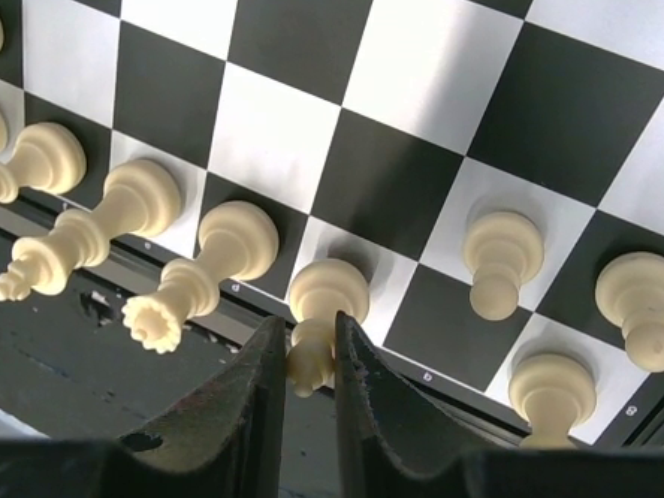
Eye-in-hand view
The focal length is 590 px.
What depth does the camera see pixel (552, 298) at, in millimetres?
Somewhere near 163 mm.
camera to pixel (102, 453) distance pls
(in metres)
Somewhere near 0.035 m.
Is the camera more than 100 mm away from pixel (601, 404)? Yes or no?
Yes
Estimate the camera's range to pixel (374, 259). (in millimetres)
Looks like 177 mm.
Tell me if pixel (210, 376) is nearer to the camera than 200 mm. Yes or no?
No
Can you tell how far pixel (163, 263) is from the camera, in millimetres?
I'd estimate 209 mm.
